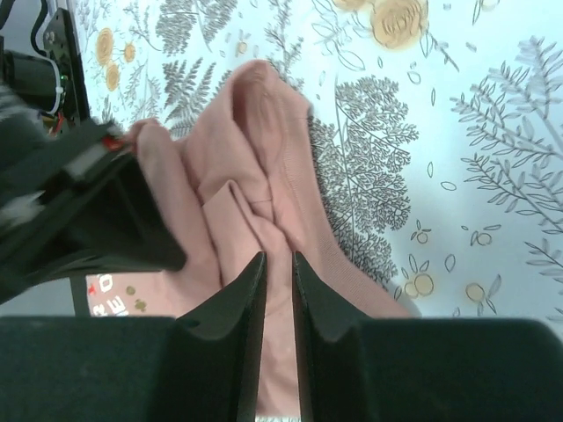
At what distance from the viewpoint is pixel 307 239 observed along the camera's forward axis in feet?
0.707

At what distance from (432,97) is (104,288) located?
0.266 m

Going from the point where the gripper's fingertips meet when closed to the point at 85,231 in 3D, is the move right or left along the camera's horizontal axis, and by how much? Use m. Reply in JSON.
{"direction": "left", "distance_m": 0.090}

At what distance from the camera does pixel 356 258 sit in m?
0.204

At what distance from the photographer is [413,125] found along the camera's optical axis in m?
0.181

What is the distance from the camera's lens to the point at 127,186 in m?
0.199

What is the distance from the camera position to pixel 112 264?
0.583 feet

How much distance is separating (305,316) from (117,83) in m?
0.371

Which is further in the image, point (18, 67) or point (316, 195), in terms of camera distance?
point (18, 67)

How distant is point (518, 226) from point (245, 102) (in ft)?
0.566

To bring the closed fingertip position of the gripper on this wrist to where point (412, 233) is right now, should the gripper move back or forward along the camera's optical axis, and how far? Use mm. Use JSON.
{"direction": "forward", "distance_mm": 34}

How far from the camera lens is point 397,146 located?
18.7 centimetres

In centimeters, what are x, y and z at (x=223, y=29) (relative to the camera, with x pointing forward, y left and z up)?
(26.3, 4.4, 14.2)

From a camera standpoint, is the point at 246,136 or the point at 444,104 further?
the point at 246,136

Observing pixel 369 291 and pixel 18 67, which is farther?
pixel 18 67

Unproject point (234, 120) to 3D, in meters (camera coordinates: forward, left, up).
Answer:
(0.237, 0.032, 0.064)

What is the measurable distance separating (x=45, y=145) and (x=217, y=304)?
11.4 cm

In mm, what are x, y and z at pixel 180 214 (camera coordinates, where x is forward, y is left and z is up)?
(235, 69, 0)

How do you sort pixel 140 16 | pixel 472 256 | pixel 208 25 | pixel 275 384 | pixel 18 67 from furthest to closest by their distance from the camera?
pixel 18 67 > pixel 140 16 > pixel 208 25 > pixel 275 384 > pixel 472 256

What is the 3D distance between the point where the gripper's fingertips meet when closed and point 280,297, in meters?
0.085

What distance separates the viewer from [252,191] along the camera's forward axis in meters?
0.233

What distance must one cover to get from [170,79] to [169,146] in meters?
0.104

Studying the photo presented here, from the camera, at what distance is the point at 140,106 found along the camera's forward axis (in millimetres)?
337

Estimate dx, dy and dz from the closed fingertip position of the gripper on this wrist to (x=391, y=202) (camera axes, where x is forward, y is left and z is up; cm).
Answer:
(4.0, -6.2, 2.6)

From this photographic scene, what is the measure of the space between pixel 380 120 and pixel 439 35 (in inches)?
1.92

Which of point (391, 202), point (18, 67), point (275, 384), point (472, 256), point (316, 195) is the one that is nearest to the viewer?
point (472, 256)

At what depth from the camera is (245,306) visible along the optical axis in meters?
0.087
